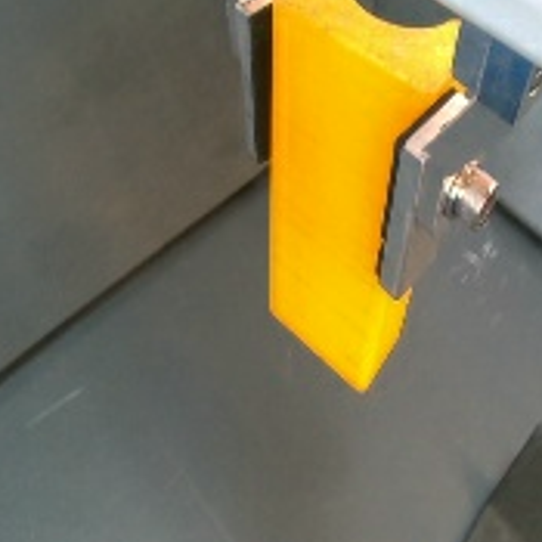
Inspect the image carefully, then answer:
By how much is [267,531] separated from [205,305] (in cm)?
10.6

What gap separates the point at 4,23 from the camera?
0.822 feet

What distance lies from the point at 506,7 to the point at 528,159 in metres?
0.296

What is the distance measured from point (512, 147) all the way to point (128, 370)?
0.906ft

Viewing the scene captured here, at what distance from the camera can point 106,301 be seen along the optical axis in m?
0.288

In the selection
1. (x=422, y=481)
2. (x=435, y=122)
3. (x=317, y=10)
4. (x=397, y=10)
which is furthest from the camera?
(x=397, y=10)

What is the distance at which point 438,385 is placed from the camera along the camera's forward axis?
273mm

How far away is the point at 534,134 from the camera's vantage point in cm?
32.5

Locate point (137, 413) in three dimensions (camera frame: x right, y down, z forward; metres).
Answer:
(-0.069, 0.056, 0.257)

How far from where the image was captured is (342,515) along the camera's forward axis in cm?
23.6

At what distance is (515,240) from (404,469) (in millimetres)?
162

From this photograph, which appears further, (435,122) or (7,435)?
(7,435)

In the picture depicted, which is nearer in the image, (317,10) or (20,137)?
(317,10)

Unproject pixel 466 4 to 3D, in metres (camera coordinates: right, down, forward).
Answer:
(0.031, -0.031, 0.075)

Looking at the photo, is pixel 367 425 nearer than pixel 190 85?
Yes

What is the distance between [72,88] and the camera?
26.8 cm

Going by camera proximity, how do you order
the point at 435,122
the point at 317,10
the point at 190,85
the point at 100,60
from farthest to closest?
the point at 190,85 > the point at 100,60 > the point at 317,10 > the point at 435,122

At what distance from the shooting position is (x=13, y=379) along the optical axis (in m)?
0.262

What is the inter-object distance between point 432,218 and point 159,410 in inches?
7.35

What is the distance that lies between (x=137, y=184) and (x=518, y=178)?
9.96 inches

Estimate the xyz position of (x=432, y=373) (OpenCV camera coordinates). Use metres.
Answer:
(0.094, 0.045, 0.277)

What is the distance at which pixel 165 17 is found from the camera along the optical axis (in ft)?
0.962

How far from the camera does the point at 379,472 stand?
0.812 feet
